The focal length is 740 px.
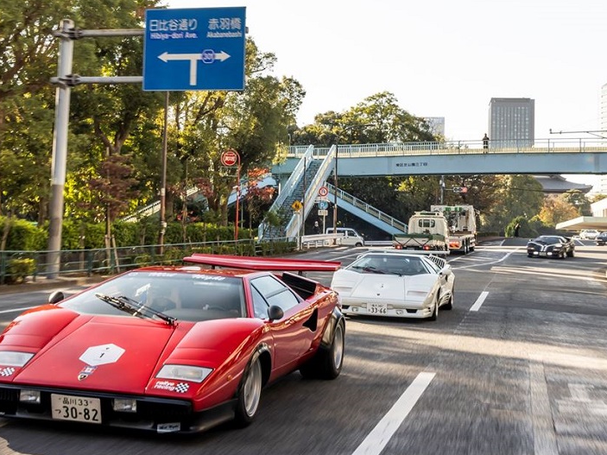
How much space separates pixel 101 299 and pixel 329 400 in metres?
2.32

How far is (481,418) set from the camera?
6.46 metres

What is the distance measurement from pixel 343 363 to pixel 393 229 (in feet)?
207

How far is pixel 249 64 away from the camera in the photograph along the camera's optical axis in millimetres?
41766

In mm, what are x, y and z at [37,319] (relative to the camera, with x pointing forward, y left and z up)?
(5672, 2040, -702)

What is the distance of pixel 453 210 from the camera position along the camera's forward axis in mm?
52091

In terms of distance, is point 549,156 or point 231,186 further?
point 549,156

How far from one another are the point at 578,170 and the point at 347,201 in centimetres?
2320

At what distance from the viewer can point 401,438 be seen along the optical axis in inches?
223

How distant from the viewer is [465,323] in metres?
14.0

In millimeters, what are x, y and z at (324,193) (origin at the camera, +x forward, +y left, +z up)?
(53806, -1498, 2440)

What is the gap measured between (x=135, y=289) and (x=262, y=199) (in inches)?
1899

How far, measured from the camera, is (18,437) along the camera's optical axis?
5.05 metres

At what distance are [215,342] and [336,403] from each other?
1.92 m

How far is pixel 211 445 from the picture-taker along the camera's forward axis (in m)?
5.15

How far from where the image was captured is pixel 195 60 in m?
18.8

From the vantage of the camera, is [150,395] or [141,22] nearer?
[150,395]

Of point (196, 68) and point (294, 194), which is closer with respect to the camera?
point (196, 68)

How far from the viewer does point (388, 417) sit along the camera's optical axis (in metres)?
6.34

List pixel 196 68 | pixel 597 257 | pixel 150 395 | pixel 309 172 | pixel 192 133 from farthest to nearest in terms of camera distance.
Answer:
pixel 309 172 > pixel 597 257 > pixel 192 133 > pixel 196 68 > pixel 150 395

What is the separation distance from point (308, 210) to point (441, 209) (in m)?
12.9

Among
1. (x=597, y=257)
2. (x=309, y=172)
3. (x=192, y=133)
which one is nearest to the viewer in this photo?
(x=192, y=133)

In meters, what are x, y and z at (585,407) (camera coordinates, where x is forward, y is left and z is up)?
(7.18, -2.72, -1.73)
